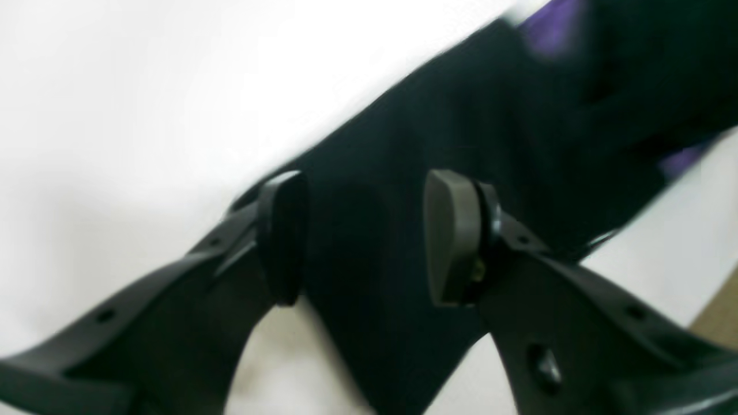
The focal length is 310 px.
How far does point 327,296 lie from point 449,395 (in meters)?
0.096

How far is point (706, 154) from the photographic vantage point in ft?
0.675

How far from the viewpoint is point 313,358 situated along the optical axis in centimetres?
18.7

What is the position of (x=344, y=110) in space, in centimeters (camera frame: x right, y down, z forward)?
(-1.8, -5.8, 18.3)

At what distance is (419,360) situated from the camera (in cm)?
18.7

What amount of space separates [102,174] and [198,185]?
0.059 metres

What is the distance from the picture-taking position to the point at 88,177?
0.183 m

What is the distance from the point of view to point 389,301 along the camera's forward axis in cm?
18.8

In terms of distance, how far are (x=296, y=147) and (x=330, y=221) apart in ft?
0.156

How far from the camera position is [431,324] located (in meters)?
0.187

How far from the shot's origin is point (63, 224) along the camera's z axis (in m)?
0.182

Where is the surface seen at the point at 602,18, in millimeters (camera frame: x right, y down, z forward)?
(145, -124, 198)

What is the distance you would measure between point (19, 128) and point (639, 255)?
39.7 centimetres

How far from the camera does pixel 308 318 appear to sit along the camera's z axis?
0.187 metres

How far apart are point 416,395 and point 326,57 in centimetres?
20.8

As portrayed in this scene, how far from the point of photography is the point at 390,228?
190 millimetres

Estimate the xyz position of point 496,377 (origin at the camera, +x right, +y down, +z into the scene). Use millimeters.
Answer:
(74, 101, 190)

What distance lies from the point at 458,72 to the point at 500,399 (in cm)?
20.3
